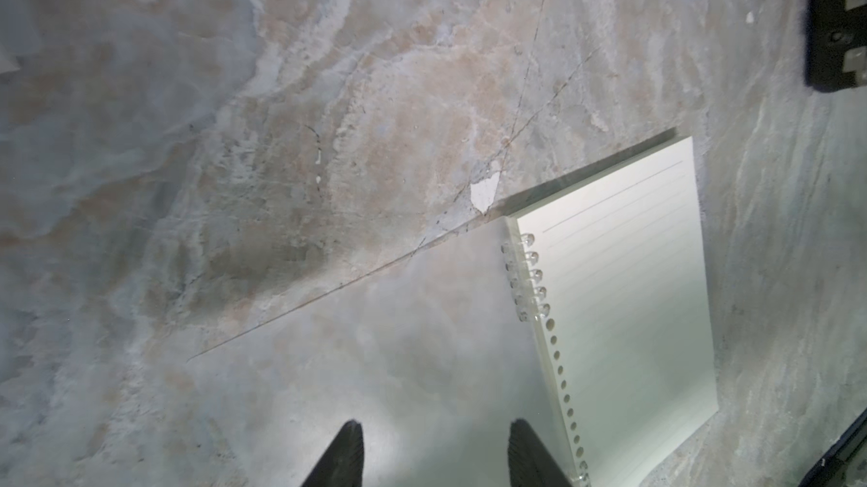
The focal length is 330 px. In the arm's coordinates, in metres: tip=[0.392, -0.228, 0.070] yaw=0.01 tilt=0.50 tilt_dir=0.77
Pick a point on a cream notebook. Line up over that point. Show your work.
Cream notebook: at (631, 305)
Going straight down, the gripper lands at: (386, 342)
Offset right in the picture ~ 0.162 m
Offset up in the picture ~ -0.002 m
Picture right, in the arm's axes = (cos(yaw), sin(yaw)) = (cos(0.01), sin(0.01)) = (1.000, 0.010)
Picture up, in the arm's axes = (-sin(yaw), cos(yaw)) = (-0.010, 1.000)
Move = offset right * picture right + offset up * picture up = 0.162 * (1.000, 0.010) + (-0.002) * (-0.010, 1.000) = (0.162, 0.000) m
Target = tip + move = (0.392, -0.228) + (0.162, 0.000) = (0.554, -0.228) m
Length of the move = sqrt(0.162**2 + 0.000**2) = 0.162 m
Already lined up (within 0.02 m)? 0.162 >= 0.02, so no
